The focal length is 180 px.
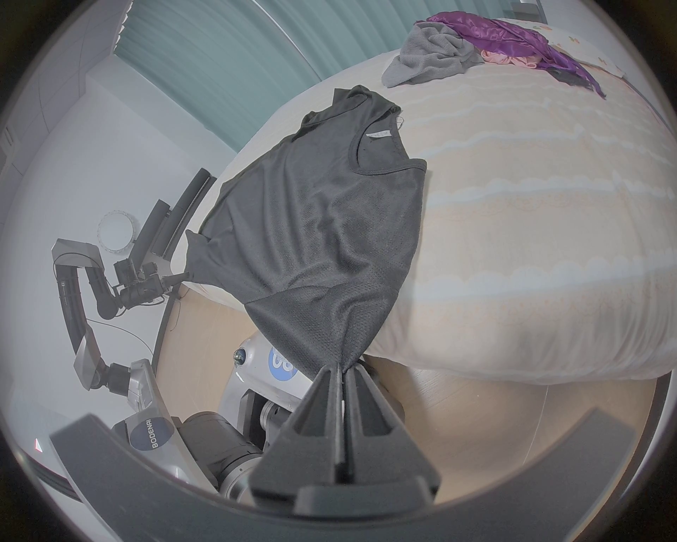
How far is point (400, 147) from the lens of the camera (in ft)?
0.608

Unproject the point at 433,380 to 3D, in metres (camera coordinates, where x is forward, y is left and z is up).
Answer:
(0.401, -0.249, -0.287)

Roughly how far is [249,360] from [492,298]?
0.483 meters

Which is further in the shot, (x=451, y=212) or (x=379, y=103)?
(x=379, y=103)

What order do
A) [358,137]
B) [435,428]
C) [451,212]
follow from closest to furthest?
[451,212] → [358,137] → [435,428]

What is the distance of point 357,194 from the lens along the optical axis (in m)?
0.176

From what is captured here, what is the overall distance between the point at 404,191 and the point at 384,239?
0.165ft

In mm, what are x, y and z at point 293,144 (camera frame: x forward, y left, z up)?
(348, 98, 276)

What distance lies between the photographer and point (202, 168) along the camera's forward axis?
176.1 centimetres

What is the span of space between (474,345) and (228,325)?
4.298ft

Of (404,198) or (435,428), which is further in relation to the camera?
(435,428)

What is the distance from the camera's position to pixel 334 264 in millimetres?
156

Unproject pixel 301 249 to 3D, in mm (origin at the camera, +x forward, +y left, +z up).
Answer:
(185, 38, 22)

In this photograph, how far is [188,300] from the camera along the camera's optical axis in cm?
165.0

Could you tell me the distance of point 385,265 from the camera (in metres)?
0.130

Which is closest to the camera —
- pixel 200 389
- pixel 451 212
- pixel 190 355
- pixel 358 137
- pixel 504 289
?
pixel 504 289

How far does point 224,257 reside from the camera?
0.904 feet

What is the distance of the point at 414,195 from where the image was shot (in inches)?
5.54

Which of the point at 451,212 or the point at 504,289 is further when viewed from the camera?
the point at 451,212

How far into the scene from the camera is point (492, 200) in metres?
0.109

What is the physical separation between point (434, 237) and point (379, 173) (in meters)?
0.092

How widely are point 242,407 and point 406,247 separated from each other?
0.541 m

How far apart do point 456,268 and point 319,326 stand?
102 mm
